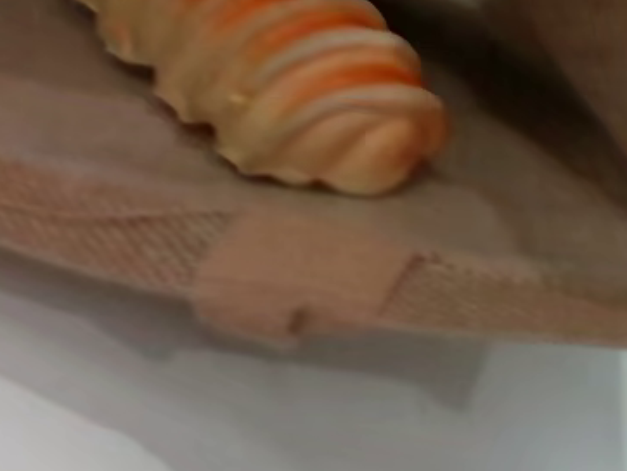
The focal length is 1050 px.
- Locate the bread and estimate the distance from the camera (mm). If something is missing from the image, reply not visible.
- <252, 23>, 240 mm
- How far does the surface at <58, 452> lie from the point of view of this shot (mm)? A rough figure will do.
- 200 mm
